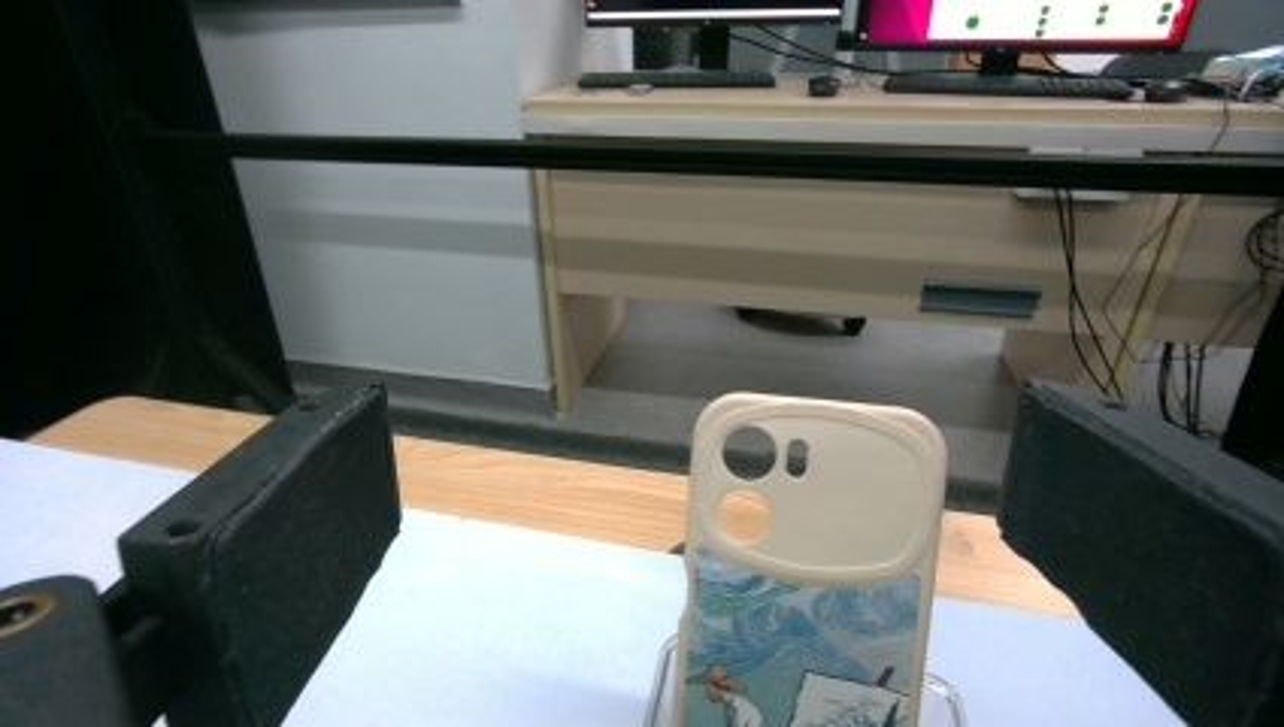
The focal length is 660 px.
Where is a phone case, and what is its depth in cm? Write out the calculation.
Position in the image: (810, 598)
Edges: (690, 558), (934, 576)
Apparent size = √((934 - 690)² + (576 - 558)²) = 245 px
Physical size ≈ 7.8 cm
Depth = focal length × physical size / apparent size = 660 × 7.8 / 245 = 21.0 cm
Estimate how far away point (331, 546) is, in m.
0.077
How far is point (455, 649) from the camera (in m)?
0.321
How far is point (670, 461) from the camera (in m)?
1.498
